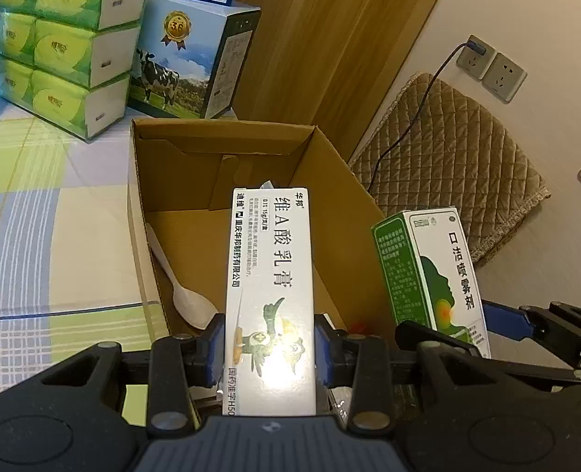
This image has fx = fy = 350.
Q1. pixel [423, 175] vs pixel [358, 295], which is further away
Answer in a sentence.
A1. In this photo, of pixel [423, 175] and pixel [358, 295], the more distant one is pixel [423, 175].

Q2. Point to the white plastic spoon, then give the depth in millimeters.
A2. [185, 291], 330 millimetres

Q3. Depth estimate for the tall white printed carton seen at [271, 286], please. Answer in a sentence.
A3. The distance from the camera to the tall white printed carton seen at [271, 286] is 148 millimetres.

Q4. Find an open brown cardboard box. Give the pixel, then the depth in millimeters.
A4. [227, 138], 347 millimetres

